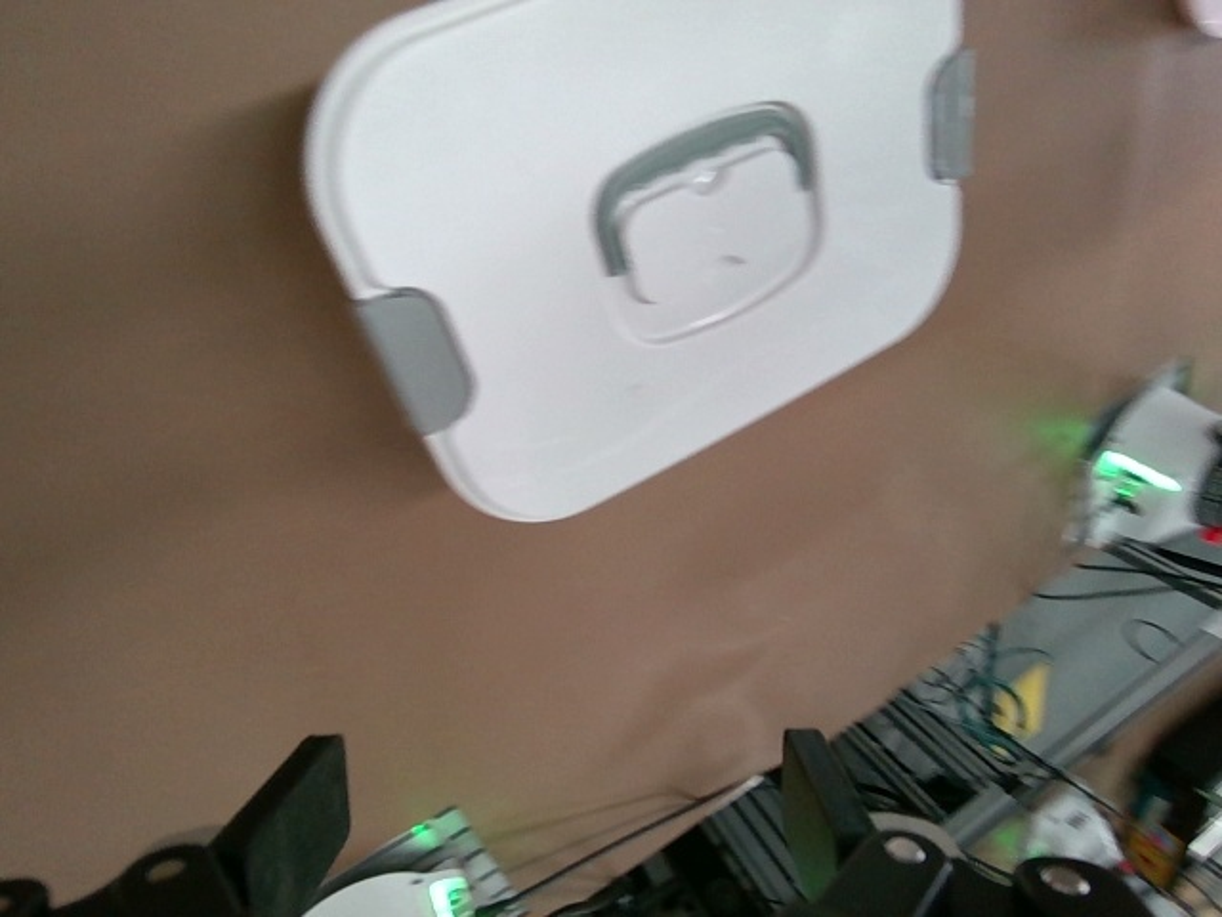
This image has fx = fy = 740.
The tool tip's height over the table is 0.36 meters.
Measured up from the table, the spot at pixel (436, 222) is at 0.15 meters.
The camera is 0.47 meters above the table.
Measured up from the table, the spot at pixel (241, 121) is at 0.00 meters.
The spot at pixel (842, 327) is 0.15 meters above the table.
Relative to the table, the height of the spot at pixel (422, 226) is 0.15 meters.
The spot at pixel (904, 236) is 0.15 meters above the table.
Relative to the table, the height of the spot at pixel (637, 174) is 0.15 meters.
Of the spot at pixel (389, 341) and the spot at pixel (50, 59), the spot at pixel (50, 59) is lower.
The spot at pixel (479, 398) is 0.15 meters above the table.
